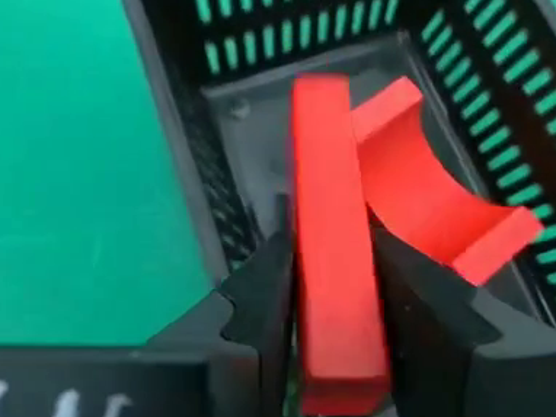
What distance lies between the red bar at (334, 269) and the tips of the gripper?
Answer: 2.1 centimeters
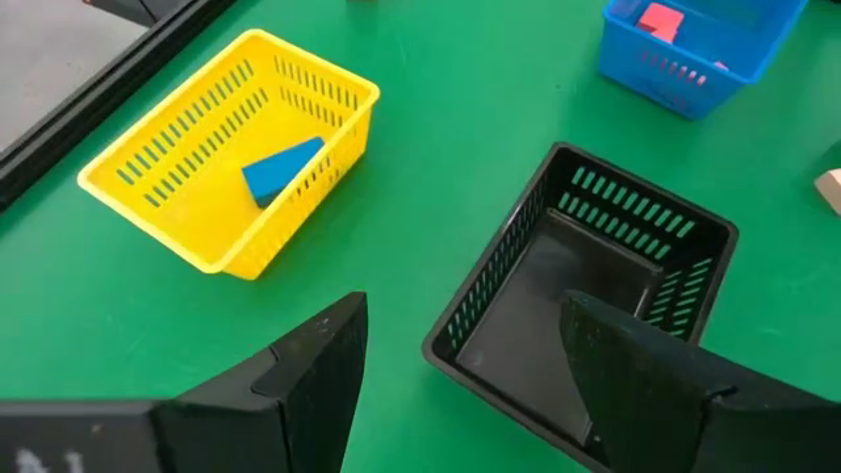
What distance lies between the red block at (660, 20) and the tips of the gripper?
Answer: 37.1 centimeters
